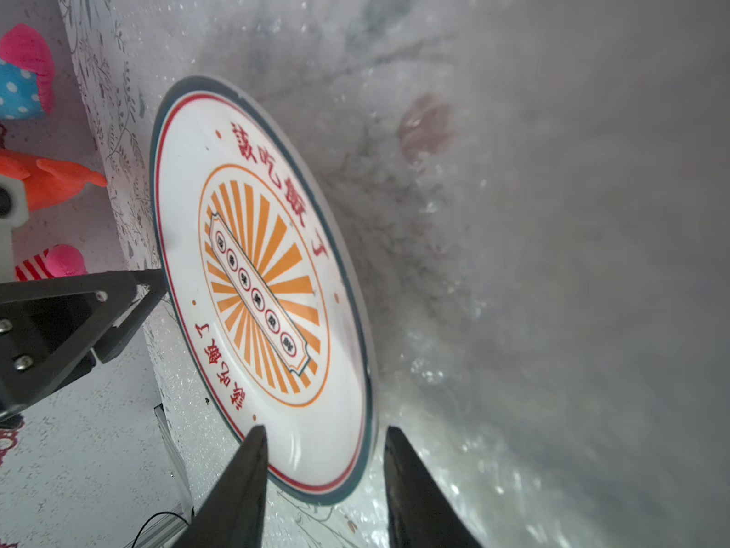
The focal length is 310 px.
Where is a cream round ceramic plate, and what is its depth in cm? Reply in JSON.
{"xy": [257, 261], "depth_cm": 14.2}
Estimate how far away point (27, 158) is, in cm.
34.3
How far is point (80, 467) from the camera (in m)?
0.564
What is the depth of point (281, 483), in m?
0.155
